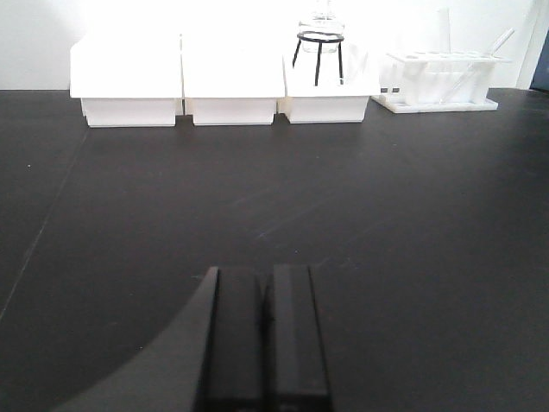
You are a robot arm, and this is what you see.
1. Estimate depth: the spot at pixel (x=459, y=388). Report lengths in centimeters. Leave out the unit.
28.3
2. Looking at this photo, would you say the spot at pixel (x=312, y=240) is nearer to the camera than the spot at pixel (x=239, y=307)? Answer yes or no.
no
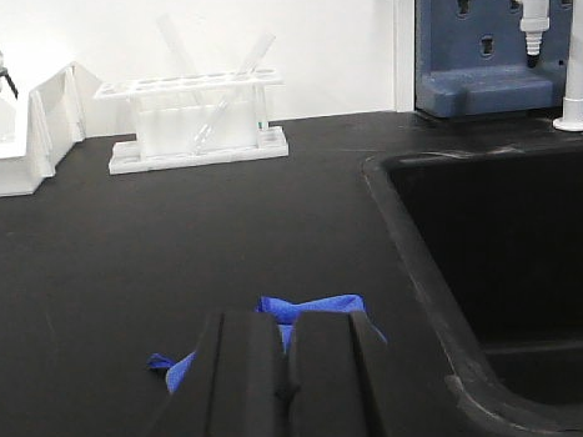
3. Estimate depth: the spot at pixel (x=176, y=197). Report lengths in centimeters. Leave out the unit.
65.9
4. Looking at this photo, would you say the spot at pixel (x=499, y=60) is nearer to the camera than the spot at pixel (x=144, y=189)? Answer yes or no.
no
